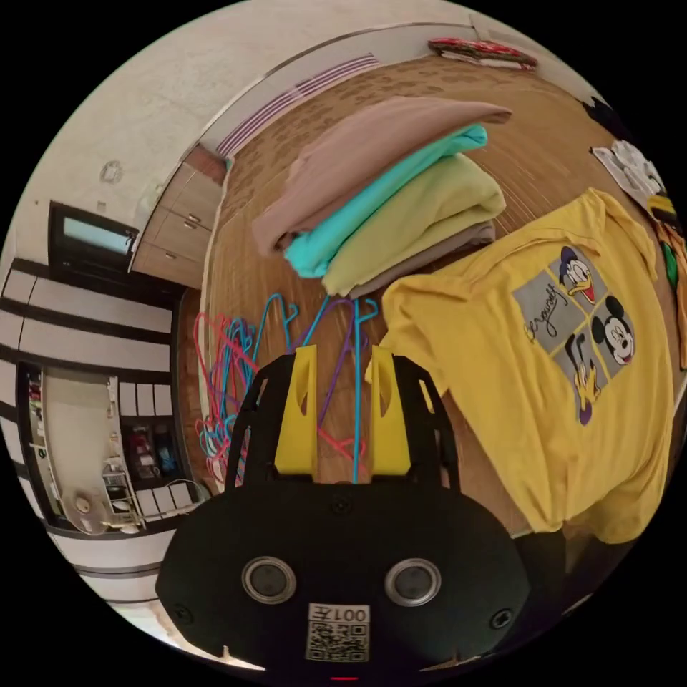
Camera-to-surface at [265, 279] range?

17.8 in

What's the range from the camera to the surface at [486, 455]?

8.0 in

what is distance of the surface at [426, 287] to the camera

9.7 in

For this photo, is the surface at [184, 297] or the surface at [290, 273] closer to the camera?

the surface at [290, 273]

